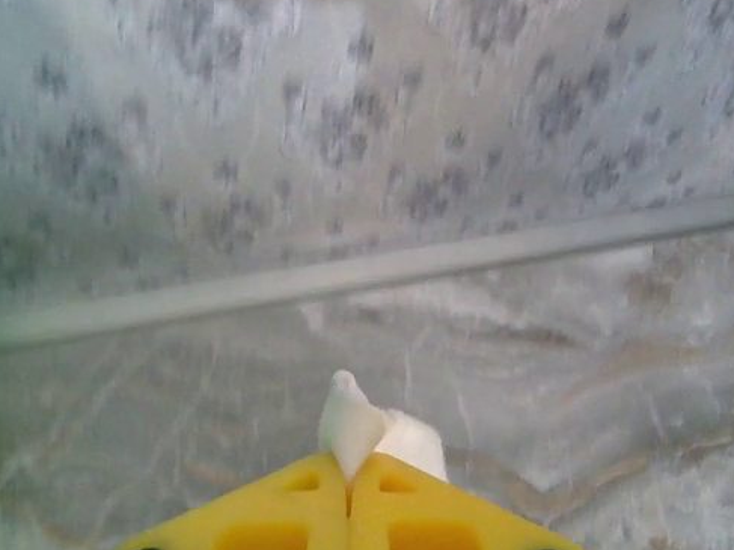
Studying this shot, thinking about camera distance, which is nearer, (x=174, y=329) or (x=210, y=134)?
(x=210, y=134)

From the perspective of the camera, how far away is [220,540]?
2.66 inches

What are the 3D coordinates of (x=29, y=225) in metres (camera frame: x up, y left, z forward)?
(0.023, 0.158, 0.267)

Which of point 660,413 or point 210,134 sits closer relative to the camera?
point 210,134

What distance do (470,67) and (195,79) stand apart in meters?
0.12

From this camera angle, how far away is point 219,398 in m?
0.30

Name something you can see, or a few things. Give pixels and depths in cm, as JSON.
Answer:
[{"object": "white tuft", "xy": [370, 430], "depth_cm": 8.9}]

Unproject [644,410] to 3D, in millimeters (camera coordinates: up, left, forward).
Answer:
(-74, -152, 330)

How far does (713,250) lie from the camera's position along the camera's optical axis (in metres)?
0.39

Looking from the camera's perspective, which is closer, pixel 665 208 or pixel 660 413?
pixel 660 413

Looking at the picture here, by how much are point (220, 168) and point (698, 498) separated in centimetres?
29.2

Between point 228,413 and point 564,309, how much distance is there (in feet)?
0.66

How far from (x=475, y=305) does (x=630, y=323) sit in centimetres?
9.4

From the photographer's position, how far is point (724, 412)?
13.24 inches

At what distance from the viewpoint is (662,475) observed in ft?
1.03

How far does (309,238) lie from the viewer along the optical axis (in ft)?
1.12

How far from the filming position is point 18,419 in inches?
11.15

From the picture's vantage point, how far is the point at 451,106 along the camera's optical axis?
275mm
